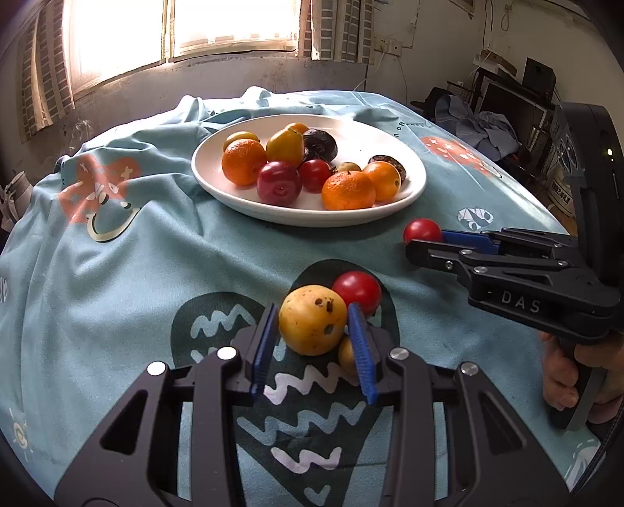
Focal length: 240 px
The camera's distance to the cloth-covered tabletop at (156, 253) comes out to 6.4 in.
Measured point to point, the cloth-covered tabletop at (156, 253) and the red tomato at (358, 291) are 6.1 in apart.
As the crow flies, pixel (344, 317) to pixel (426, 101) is 51.3 in.
